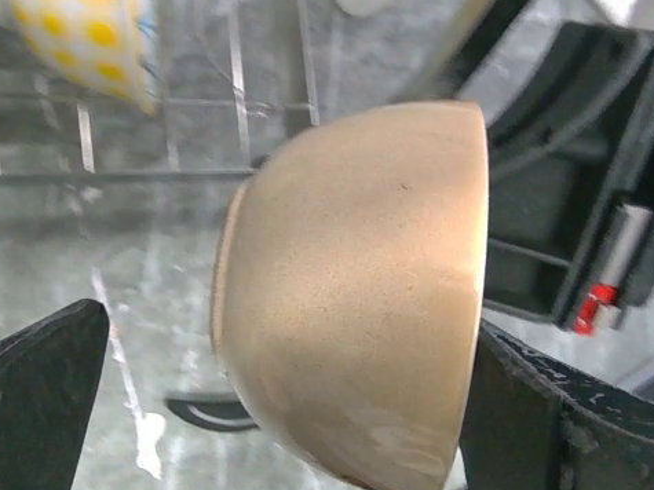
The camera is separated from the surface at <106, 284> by 0.30 m.
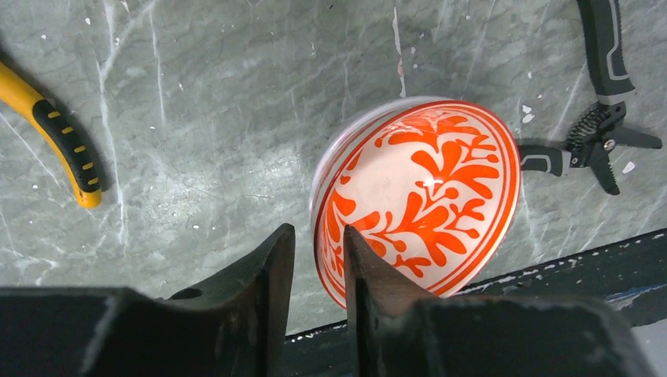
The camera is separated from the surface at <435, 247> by 0.20 m.
